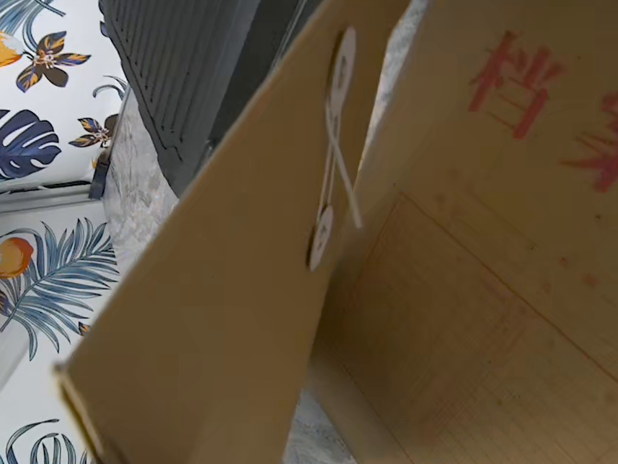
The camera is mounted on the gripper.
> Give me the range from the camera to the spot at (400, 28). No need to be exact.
about 31 cm
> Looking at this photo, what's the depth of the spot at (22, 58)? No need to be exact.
about 61 cm
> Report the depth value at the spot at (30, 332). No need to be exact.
about 81 cm
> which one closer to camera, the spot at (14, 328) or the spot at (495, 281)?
the spot at (495, 281)
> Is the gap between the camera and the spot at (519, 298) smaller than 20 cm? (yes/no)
no
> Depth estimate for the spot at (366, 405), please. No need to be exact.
about 38 cm
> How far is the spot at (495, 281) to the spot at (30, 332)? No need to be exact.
about 81 cm
